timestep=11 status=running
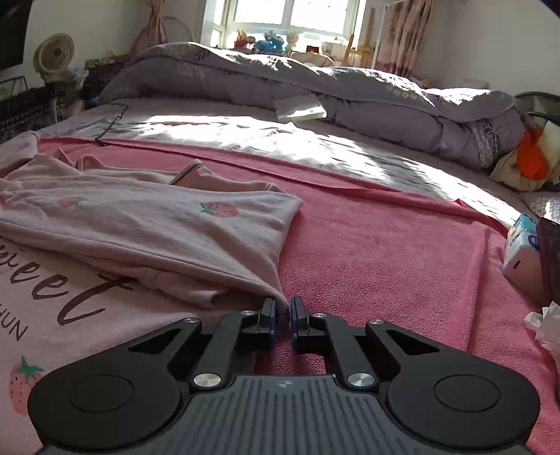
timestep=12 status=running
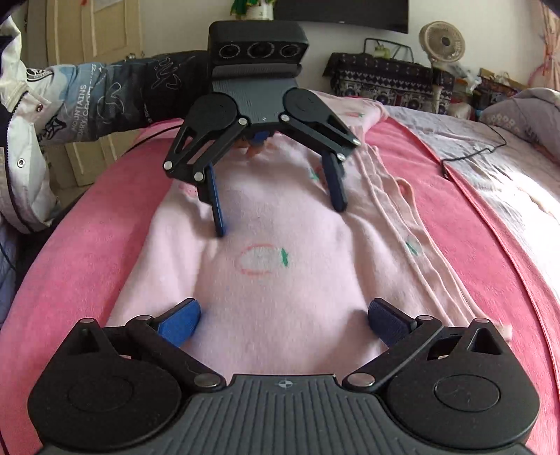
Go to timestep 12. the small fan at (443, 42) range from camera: 90.3cm
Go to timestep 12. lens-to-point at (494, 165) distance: 36.6cm
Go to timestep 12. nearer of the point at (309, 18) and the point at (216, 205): the point at (216, 205)
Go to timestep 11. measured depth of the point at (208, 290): 13.7cm
